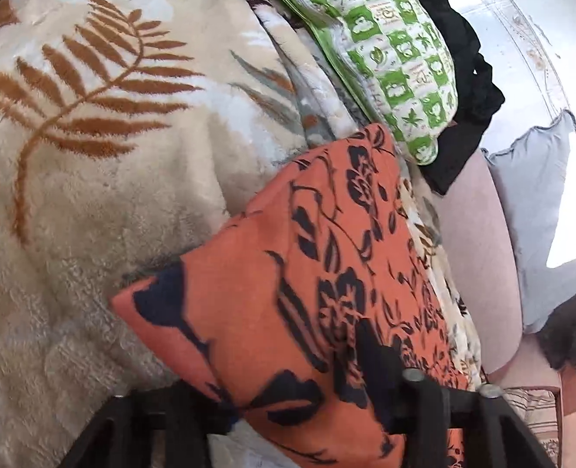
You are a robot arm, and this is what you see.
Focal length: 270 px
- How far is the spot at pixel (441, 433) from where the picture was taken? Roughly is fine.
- Maybe 4 centimeters.
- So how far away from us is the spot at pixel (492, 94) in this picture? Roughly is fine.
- The camera is 37 centimeters from the spot at pixel (492, 94).
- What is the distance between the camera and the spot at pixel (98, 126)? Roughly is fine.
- Looks like 9 centimeters.
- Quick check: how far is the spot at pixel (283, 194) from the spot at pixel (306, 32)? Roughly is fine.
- About 32 centimeters.
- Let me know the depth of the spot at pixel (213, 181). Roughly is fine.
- Somewhere near 12 centimeters.
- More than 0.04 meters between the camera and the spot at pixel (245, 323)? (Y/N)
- Y.
